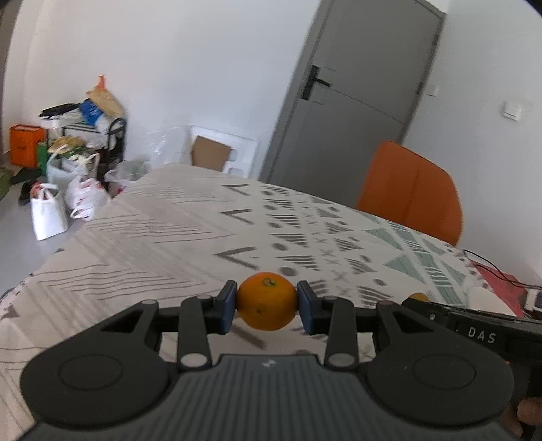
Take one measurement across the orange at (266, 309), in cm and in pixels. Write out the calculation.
True span ≈ 3.3 cm
Endpoints: (266, 272), (266, 330)
Span in pixels = 330 - 272 = 58 px
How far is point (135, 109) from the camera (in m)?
1.383
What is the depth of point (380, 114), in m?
1.469
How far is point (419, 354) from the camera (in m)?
0.055
